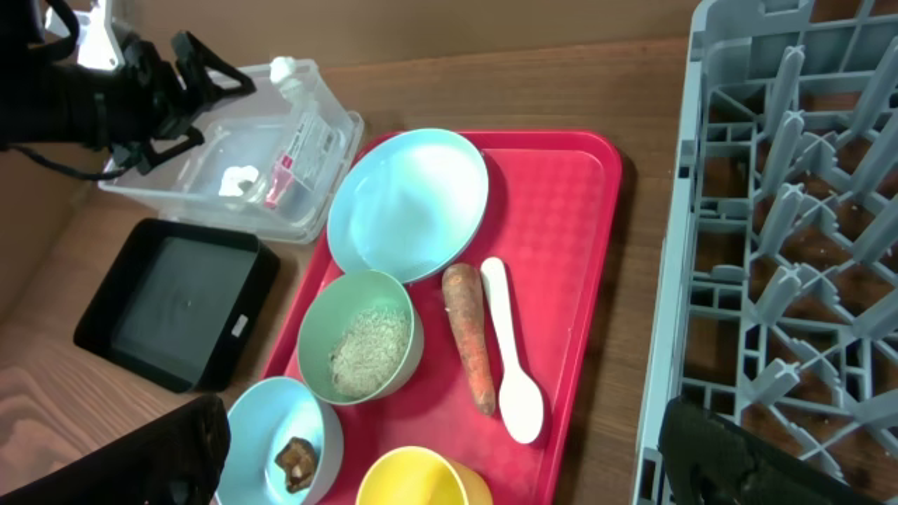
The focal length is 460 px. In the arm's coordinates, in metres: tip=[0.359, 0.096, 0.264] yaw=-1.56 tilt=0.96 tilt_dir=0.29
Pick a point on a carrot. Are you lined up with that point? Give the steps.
Carrot: at (463, 288)
Where the gripper would land, going straight down: (589, 468)
Gap right in the picture ≈ -0.081 m
Gap up in the picture ≈ 0.138 m
Picture right, in the arm's axes = (cos(yaw), sin(yaw)) = (cos(-1.56), sin(-1.56)) = (0.011, -1.000)
Picture up, in the arm's axes = (-sin(yaw), cos(yaw)) = (1.000, 0.011)
Move = gap right × picture right + gap up × picture up = -0.081 × (0.011, -1.000) + 0.138 × (1.000, 0.011) = (0.137, 0.083) m
New position = tip + move = (0.359, 0.096) + (0.137, 0.083) = (0.496, 0.179) m
Length of the move = √(0.137² + 0.083²) = 0.160 m
Lined up (within 0.02 m)? 0.160 ≥ 0.02, so no
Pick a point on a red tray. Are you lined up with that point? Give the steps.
Red tray: at (553, 169)
Where the gripper would land, going straight down: (589, 468)
Gap right in the picture ≈ 0.003 m
Gap up in the picture ≈ 0.260 m
Picture right, in the arm's axes = (cos(yaw), sin(yaw)) = (cos(-1.56), sin(-1.56)) = (0.011, -1.000)
Picture up, in the arm's axes = (-sin(yaw), cos(yaw)) = (1.000, 0.011)
Move = gap right × picture right + gap up × picture up = 0.003 × (0.011, -1.000) + 0.260 × (1.000, 0.011) = (0.260, 0.000) m
New position = tip + move = (0.359, 0.096) + (0.260, 0.000) = (0.619, 0.096) m
Length of the move = √(0.260² + 0.000²) = 0.260 m
Lined up (within 0.02 m)? 0.260 ≥ 0.02, so no
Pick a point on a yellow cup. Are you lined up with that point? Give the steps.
Yellow cup: at (413, 477)
Where the gripper would land, going straight down: (589, 468)
Gap right in the picture ≈ -0.112 m
Gap up in the picture ≈ -0.007 m
Picture right, in the arm's axes = (cos(yaw), sin(yaw)) = (cos(-1.56), sin(-1.56)) = (0.011, -1.000)
Picture up, in the arm's axes = (-sin(yaw), cos(yaw)) = (1.000, 0.011)
Move = gap right × picture right + gap up × picture up = -0.112 × (0.011, -1.000) + (-0.007) × (1.000, 0.011) = (-0.008, 0.112) m
New position = tip + move = (0.359, 0.096) + (-0.008, 0.112) = (0.351, 0.208) m
Length of the move = √((-0.008)² + 0.112²) = 0.112 m
Lined up (within 0.02 m)? 0.112 ≥ 0.02, so no
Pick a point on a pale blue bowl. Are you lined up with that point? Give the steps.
Pale blue bowl: at (410, 201)
Where the gripper would land, going straight down: (589, 468)
Gap right in the picture ≈ -0.150 m
Gap up in the picture ≈ 0.262 m
Picture right, in the arm's axes = (cos(yaw), sin(yaw)) = (cos(-1.56), sin(-1.56)) = (0.011, -1.000)
Picture up, in the arm's axes = (-sin(yaw), cos(yaw)) = (1.000, 0.011)
Move = gap right × picture right + gap up × picture up = -0.150 × (0.011, -1.000) + 0.262 × (1.000, 0.011) = (0.260, 0.153) m
New position = tip + move = (0.359, 0.096) + (0.260, 0.153) = (0.619, 0.249) m
Length of the move = √(0.260² + 0.153²) = 0.302 m
Lined up (within 0.02 m)? 0.302 ≥ 0.02, so no
